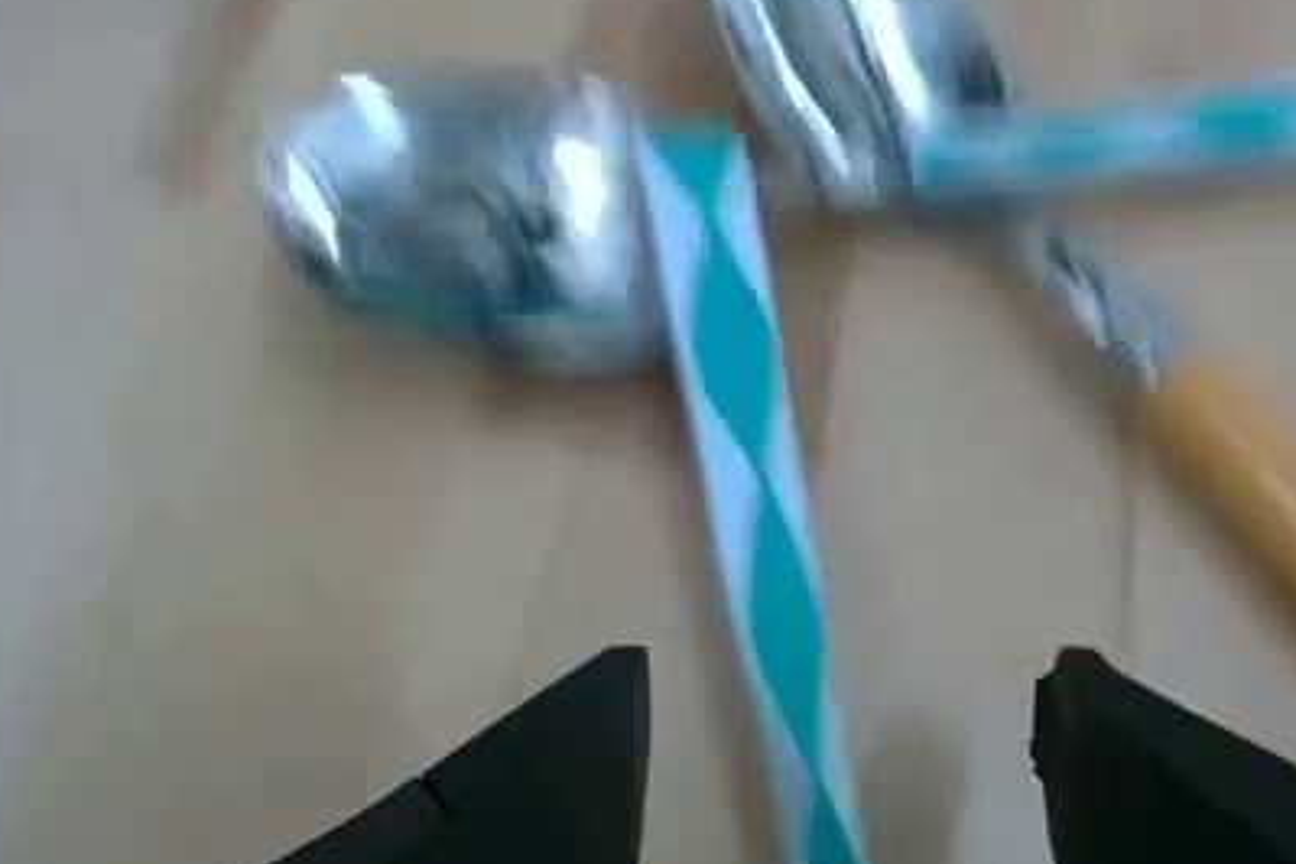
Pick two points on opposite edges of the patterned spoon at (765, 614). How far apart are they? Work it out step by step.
Real span: about 1.0 cm
Endpoints: (730, 621), (819, 605)
Apparent span = sqrt((819 - 730)^2 + (621 - 605)^2) = 90 px
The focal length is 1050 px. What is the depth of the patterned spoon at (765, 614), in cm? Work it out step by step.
Depth = focal length * real span / apparent span = 1050 * 1.0 / 90 = 11.7 cm
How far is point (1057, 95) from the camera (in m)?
0.174
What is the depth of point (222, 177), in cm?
14.8
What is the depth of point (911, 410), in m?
0.149
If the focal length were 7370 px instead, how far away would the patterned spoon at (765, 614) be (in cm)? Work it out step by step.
Depth = focal length * real span / apparent span = 7370 * 1.0 / 90 = 81.9 cm
